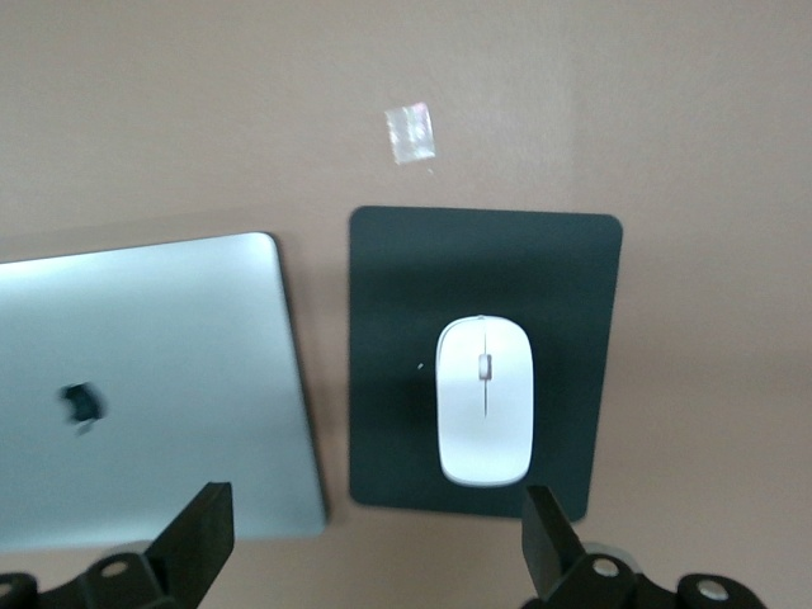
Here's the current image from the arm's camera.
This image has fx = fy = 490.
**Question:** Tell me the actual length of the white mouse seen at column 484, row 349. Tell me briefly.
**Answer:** About 11.1cm.

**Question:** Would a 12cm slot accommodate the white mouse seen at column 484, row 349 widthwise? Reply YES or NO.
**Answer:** YES

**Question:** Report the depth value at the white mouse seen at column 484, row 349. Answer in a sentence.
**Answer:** Its depth is about 29.3cm.

